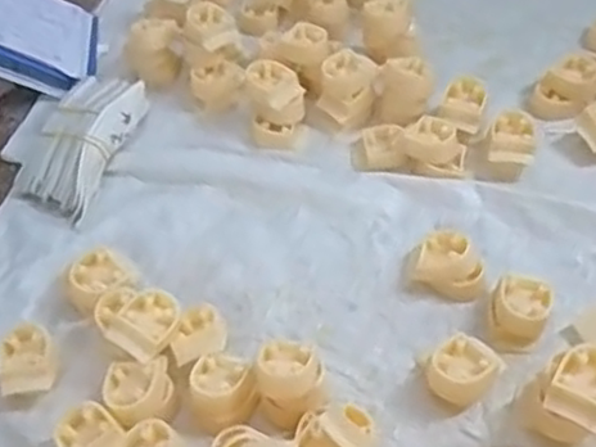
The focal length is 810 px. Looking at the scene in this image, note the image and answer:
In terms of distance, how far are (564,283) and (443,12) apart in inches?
17.64

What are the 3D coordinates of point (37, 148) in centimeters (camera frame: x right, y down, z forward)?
(-28.1, -8.1, 87.8)

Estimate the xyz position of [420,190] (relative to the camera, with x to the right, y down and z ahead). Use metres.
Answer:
(0.127, -0.034, 0.836)

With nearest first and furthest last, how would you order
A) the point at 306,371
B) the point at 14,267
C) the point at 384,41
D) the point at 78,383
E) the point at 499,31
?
the point at 306,371 < the point at 78,383 < the point at 14,267 < the point at 384,41 < the point at 499,31

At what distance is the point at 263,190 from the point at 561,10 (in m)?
0.481

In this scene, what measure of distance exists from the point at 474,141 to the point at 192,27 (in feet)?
1.162

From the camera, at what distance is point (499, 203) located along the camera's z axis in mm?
808

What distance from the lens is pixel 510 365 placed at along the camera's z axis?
71.4cm

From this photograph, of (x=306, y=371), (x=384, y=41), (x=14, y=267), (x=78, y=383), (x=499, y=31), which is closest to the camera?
(x=306, y=371)

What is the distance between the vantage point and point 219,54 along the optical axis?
0.940 metres

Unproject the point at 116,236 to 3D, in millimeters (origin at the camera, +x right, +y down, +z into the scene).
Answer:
(-186, 14, 833)

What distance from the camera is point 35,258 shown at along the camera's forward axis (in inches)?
31.94

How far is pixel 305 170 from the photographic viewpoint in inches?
34.61

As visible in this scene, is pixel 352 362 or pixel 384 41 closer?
pixel 352 362

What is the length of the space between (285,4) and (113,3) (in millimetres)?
256

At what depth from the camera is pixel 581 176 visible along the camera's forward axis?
0.856m

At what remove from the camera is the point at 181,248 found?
32.07 inches

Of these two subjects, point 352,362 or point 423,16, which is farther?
point 423,16

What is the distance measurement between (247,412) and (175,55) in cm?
47.4

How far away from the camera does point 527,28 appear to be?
3.362 ft

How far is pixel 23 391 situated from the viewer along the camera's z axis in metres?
0.706

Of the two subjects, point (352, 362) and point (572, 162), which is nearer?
point (352, 362)

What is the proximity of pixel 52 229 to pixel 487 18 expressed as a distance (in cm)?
60.5
